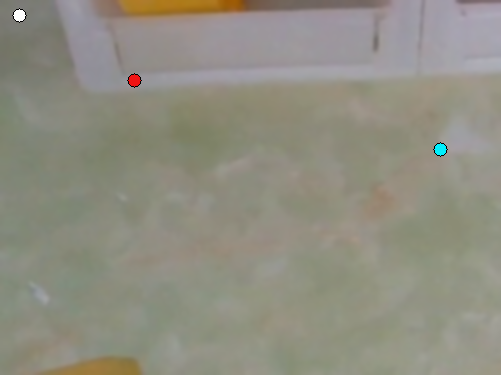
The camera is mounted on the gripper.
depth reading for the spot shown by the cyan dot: 0.280 metres
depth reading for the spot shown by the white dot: 0.301 metres
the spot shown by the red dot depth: 0.260 metres
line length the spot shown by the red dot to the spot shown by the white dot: 0.073 metres
